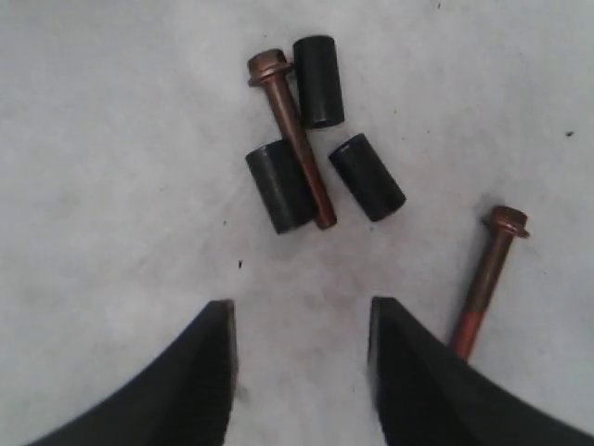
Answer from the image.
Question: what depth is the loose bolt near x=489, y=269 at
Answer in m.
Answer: 0.216 m

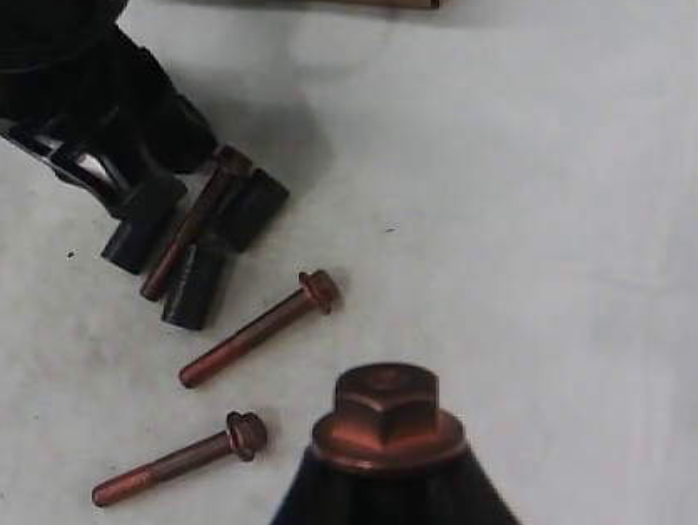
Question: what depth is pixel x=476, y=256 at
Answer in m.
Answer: 0.326 m

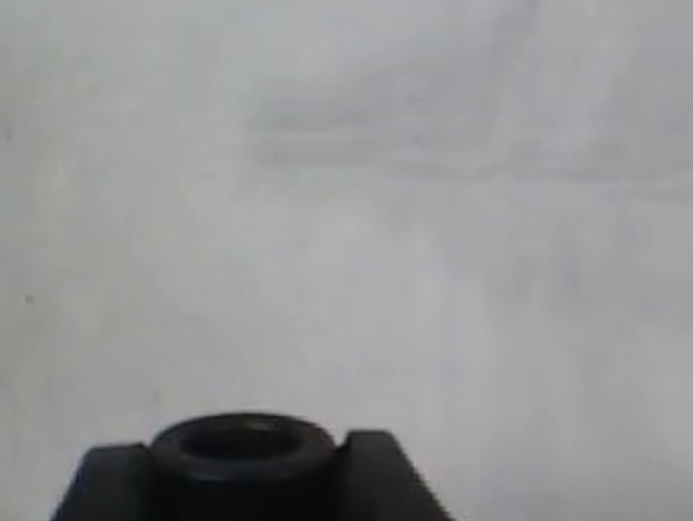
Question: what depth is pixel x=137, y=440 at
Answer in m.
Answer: 0.232 m

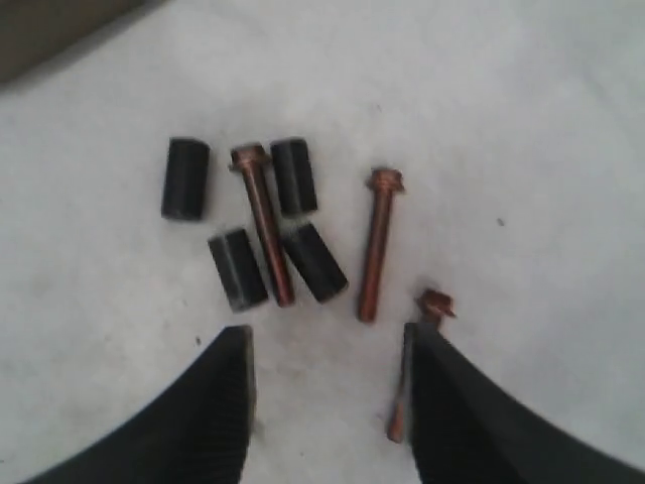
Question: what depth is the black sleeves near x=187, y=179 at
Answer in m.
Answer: 0.213 m

